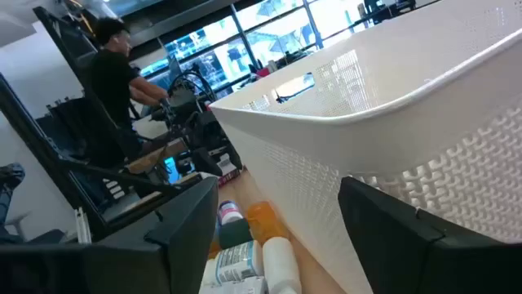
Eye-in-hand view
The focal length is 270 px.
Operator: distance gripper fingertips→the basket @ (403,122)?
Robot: 5.1 centimetres.
